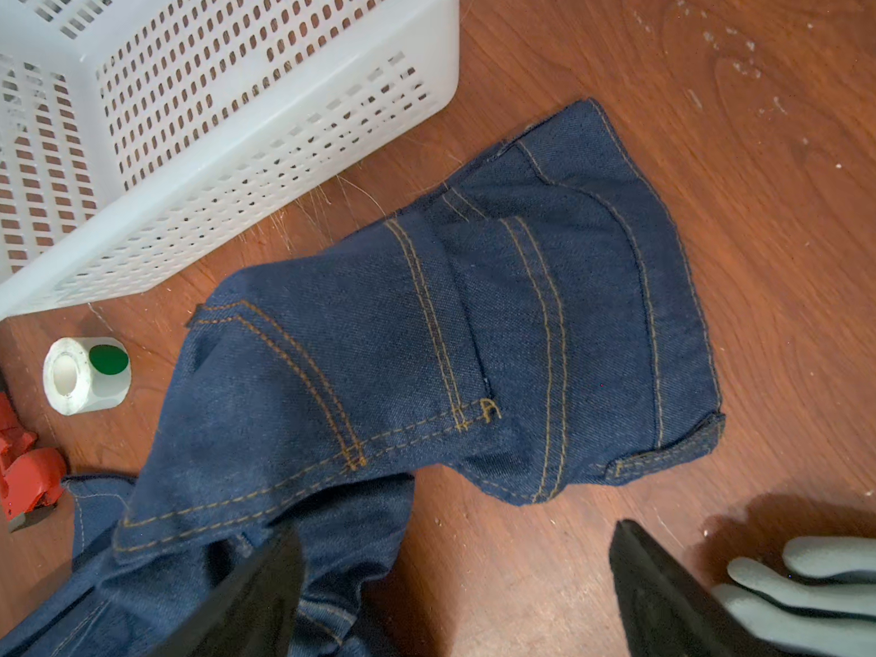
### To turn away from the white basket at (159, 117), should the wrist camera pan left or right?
right

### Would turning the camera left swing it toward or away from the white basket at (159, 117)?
toward

